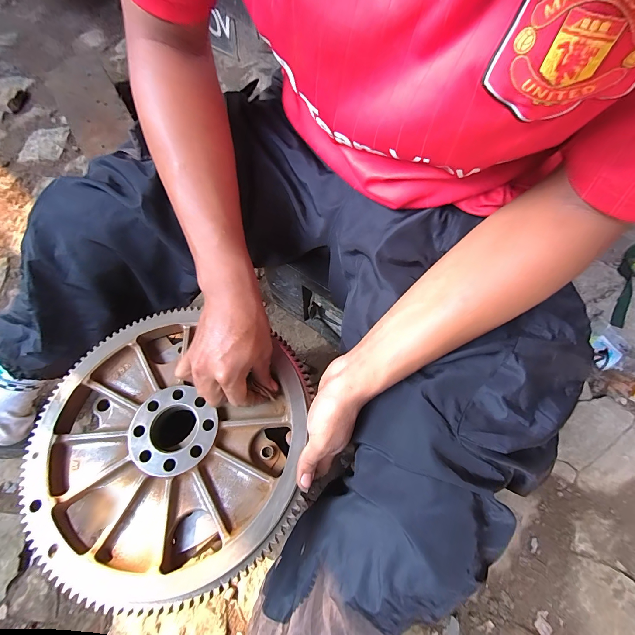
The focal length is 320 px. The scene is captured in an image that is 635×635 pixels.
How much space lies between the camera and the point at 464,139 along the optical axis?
0.21 m

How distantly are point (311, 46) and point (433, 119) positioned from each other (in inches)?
3.79

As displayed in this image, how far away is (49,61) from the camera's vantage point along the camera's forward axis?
1132 mm

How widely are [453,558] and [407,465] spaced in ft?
0.27

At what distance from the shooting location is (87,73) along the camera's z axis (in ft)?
3.11

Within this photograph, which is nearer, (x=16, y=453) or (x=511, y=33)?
(x=511, y=33)

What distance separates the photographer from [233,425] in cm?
36.8

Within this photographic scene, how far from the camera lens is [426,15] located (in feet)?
0.60

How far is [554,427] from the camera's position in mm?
301

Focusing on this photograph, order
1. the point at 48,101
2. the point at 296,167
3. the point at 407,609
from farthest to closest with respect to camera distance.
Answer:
the point at 48,101
the point at 296,167
the point at 407,609

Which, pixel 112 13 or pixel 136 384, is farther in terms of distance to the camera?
pixel 112 13

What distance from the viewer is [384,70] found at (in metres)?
0.21

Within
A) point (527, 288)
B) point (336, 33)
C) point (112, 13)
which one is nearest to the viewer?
point (336, 33)

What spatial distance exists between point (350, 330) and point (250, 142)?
0.819 ft

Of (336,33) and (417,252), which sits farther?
(417,252)

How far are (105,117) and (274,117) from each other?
2.608ft

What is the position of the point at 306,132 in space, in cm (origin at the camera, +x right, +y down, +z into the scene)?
(-1.2, -20.5, 35.4)

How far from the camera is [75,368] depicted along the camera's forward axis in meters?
0.40

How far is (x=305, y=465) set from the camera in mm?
330

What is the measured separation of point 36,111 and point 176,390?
4.059 ft

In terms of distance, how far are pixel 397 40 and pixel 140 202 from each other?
31.8 centimetres

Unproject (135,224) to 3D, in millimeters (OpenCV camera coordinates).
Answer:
(-227, -116, 399)

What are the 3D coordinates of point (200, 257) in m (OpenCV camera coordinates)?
(-0.118, -0.061, 0.323)
